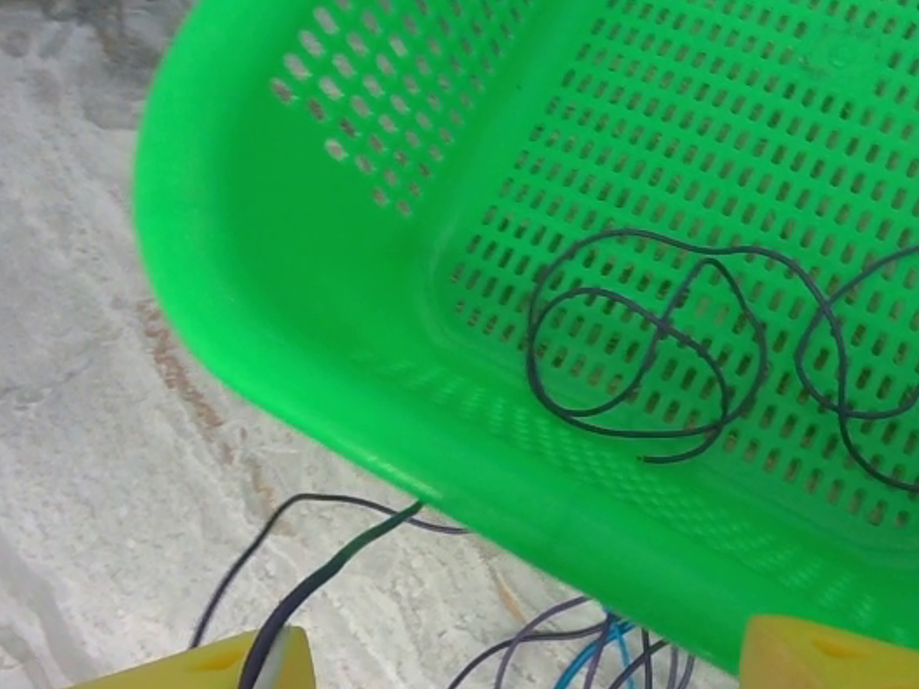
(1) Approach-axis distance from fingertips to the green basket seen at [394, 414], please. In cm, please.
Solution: Around 4.7 centimeters
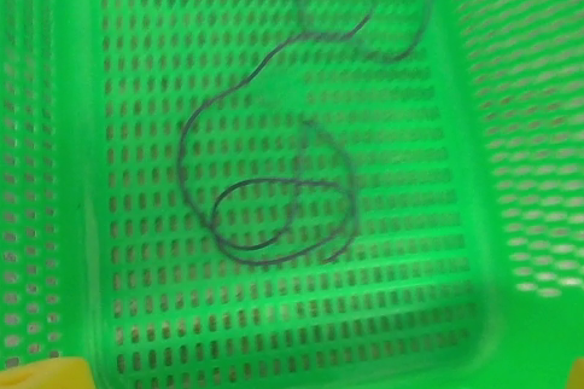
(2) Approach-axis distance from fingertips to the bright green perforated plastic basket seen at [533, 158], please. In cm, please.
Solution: Around 13.7 centimeters
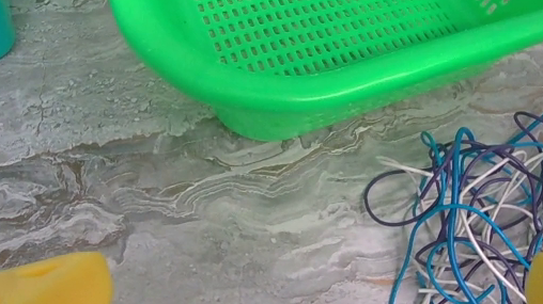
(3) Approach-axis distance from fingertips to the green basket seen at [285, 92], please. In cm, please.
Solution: Around 6.2 centimeters
